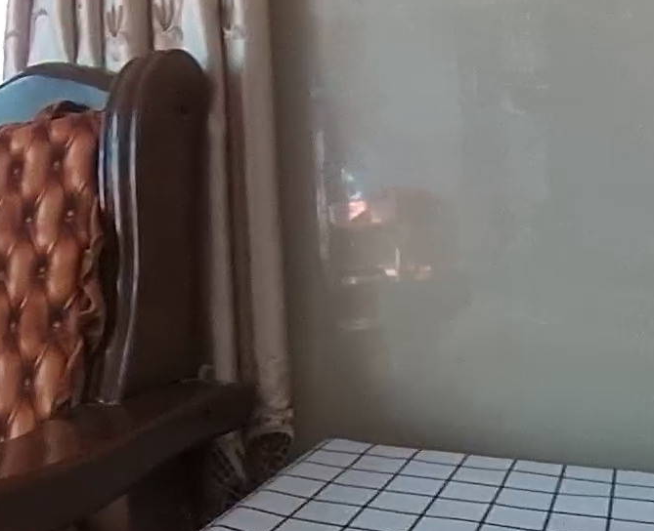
- how far away is the point at (435,470) from the camera in this shot
Tell me briefly.
- That's 635 mm.
- dist the point at (435,470) to the point at (207,297)? Tell me briefly.
- ~294 mm
- What's the z-distance of the point at (35,347) from the camera? Tell me briefly.
- Around 644 mm.
- how far away is the point at (562,434) from the camera in this shot
Tell me briefly.
- The depth is 680 mm.
